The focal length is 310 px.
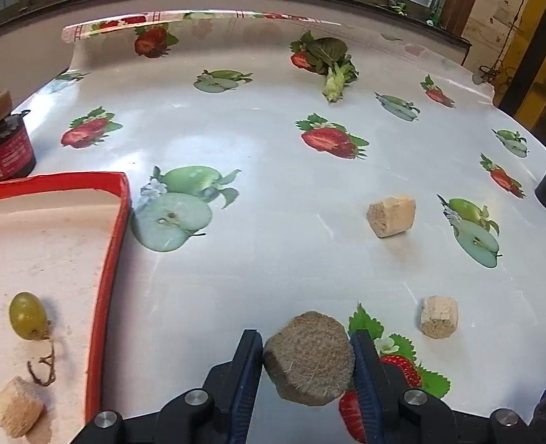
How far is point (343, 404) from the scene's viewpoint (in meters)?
0.141

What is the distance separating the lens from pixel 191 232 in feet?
0.691

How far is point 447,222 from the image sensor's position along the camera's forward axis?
10.07 inches

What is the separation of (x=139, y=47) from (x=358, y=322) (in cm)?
52.4

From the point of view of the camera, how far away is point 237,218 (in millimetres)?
224

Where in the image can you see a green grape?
(26,315)

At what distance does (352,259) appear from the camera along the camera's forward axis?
21.1cm

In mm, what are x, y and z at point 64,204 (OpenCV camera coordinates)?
(-165, -19, 206)

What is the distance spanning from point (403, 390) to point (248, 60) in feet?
1.672

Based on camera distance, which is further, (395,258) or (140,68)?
(140,68)

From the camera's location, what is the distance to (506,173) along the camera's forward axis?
1.207ft

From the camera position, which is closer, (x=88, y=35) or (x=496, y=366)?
(x=496, y=366)

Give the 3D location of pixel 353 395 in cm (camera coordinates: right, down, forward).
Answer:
(4.2, 9.3, 14.5)

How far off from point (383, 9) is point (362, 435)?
1345mm

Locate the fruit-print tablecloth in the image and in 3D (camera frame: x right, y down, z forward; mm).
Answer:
(270, 241), at (-2, 13, 213)

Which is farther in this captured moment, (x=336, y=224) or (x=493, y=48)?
(x=493, y=48)

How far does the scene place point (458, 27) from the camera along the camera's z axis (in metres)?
0.985

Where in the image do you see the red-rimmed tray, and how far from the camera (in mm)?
[114, 241], 164 mm

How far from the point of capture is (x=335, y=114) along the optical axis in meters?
0.371

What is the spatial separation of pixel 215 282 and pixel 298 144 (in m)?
0.175
